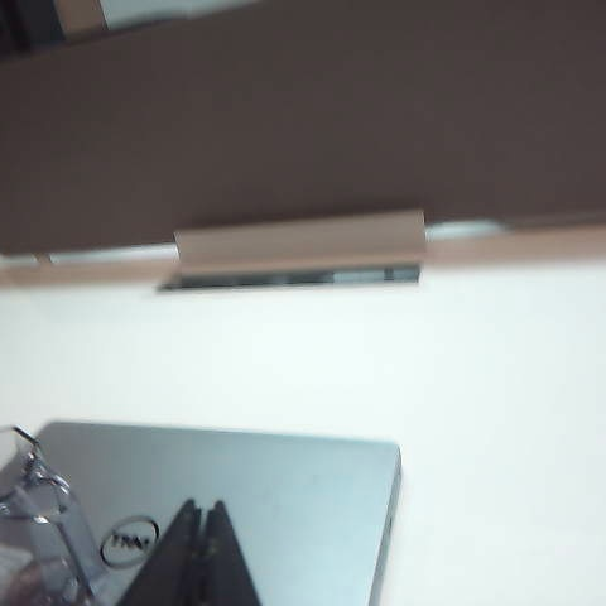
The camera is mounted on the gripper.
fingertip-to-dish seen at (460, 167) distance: not found
remaining stroke from the gripper tips to the laptop seen at (265, 506): 192 mm
